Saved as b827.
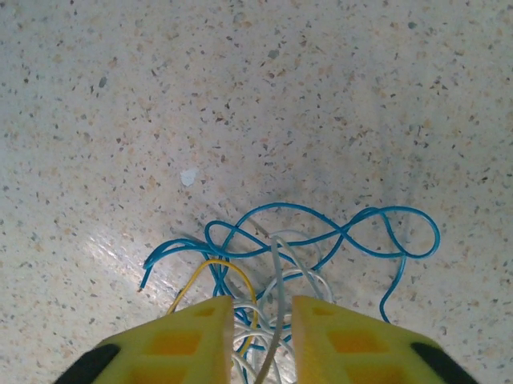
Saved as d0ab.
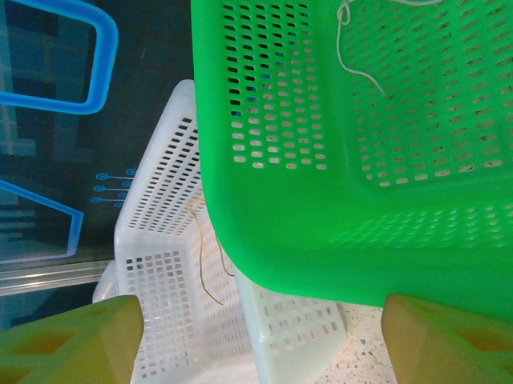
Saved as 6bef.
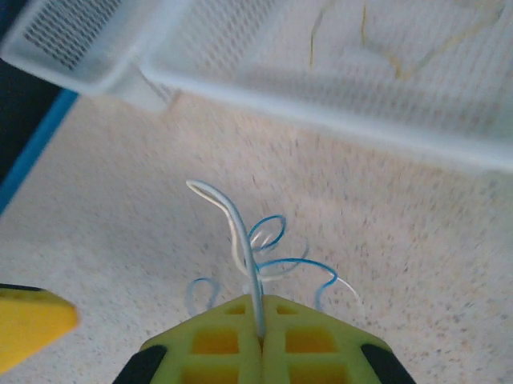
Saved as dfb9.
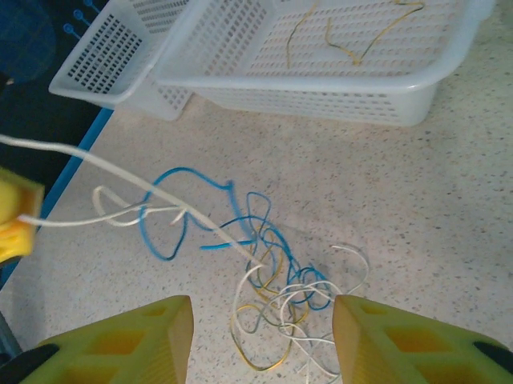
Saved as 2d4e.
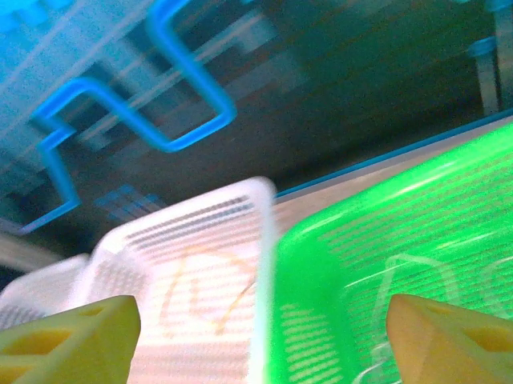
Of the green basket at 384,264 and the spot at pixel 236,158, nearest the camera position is the green basket at 384,264.
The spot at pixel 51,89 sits 38.2 centimetres from the camera.
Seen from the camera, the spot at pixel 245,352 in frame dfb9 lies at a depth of 29.4 centimetres.
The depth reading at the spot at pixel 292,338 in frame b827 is 9.4 centimetres.
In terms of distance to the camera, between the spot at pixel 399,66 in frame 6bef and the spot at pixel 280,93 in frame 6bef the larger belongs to the spot at pixel 280,93 in frame 6bef.
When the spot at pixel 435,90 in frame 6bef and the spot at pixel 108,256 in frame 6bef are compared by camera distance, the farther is the spot at pixel 108,256 in frame 6bef.
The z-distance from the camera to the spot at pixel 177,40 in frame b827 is 14.9 centimetres.
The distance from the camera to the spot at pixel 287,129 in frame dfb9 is 38.9 centimetres.
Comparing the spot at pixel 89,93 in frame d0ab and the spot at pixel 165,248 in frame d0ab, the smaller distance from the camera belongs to the spot at pixel 89,93 in frame d0ab.
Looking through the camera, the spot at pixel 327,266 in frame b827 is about 15.2 centimetres away.
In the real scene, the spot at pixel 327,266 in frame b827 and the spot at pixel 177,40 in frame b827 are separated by 13.0 centimetres, point to point.
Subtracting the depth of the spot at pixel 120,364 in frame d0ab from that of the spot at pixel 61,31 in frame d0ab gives 17.7 centimetres.
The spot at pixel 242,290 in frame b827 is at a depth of 15.7 centimetres.
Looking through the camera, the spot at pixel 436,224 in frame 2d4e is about 28.8 centimetres away.
